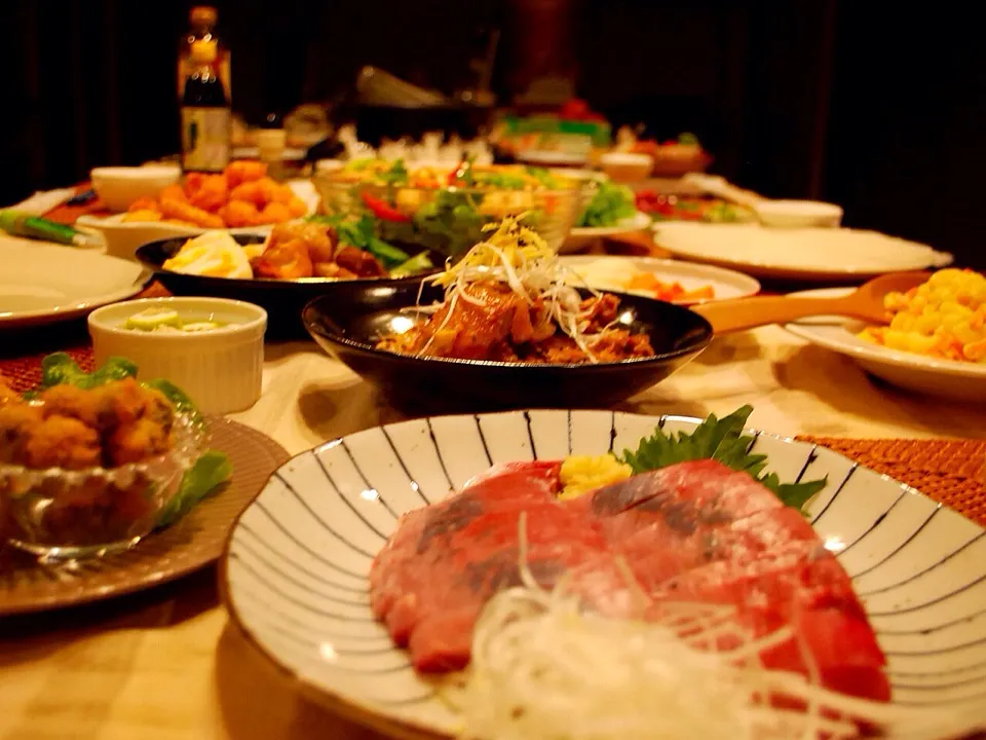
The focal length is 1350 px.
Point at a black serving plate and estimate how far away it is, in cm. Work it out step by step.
Location: (493, 379)
Endpoints: (314, 339), (696, 355)
Span in the image = sqrt((696 - 314)^2 + (355 - 339)^2) = 382 px
Actual span: about 19.3 cm
Depth = focal length * actual span / span in the image = 1350 * 19.3 / 382 = 68.2 cm
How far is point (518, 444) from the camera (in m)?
0.618
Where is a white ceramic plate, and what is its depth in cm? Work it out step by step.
Location: (796, 251)
Endpoints: (654, 241), (950, 261)
Span in the image = sqrt((950 - 654)^2 + (261 - 241)^2) = 297 px
Actual span: about 23.8 cm
Depth = focal length * actual span / span in the image = 1350 * 23.8 / 297 = 108.2 cm
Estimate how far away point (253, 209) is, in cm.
107.0
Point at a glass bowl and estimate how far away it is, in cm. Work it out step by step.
Location: (448, 211)
Endpoints: (323, 205), (575, 217)
Span in the image = sqrt((575 - 323)^2 + (217 - 205)^2) = 252 px
Actual span: about 18.2 cm
Depth = focal length * actual span / span in the image = 1350 * 18.2 / 252 = 97.5 cm
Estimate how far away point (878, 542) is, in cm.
56.5
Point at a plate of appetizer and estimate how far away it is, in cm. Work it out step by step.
Location: (505, 332)
Endpoints: (305, 323), (709, 338)
Span in the image = sqrt((709 - 305)^2 + (338 - 323)^2) = 404 px
Actual span: about 21.9 cm
Depth = focal length * actual span / span in the image = 1350 * 21.9 / 404 = 73.2 cm
